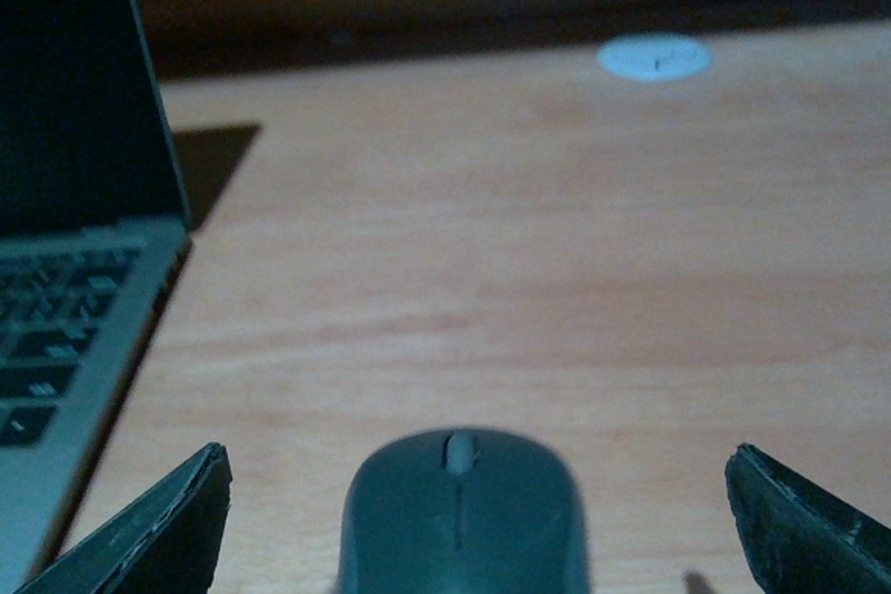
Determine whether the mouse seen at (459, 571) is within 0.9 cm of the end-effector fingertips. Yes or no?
No
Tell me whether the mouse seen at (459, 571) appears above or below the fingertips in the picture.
Below
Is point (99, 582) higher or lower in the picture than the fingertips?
Lower
